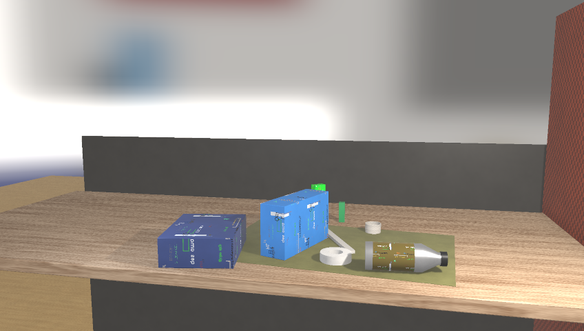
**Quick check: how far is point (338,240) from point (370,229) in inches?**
5 inches.

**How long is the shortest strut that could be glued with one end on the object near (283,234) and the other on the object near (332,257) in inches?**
2 inches.

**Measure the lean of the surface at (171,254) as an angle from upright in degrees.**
0°.

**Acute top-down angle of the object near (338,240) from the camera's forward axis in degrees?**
14°.

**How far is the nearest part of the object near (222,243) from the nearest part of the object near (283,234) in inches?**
2 inches.

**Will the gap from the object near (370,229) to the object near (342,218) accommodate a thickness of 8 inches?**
No.

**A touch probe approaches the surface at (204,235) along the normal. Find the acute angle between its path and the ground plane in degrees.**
89°.

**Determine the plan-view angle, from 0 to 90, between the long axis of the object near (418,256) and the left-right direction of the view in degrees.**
8°.

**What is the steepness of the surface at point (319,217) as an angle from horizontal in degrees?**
90°.

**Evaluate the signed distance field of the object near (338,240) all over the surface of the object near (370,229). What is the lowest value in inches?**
4 inches.

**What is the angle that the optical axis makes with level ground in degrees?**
8°.

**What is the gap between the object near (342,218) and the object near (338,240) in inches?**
4 inches.

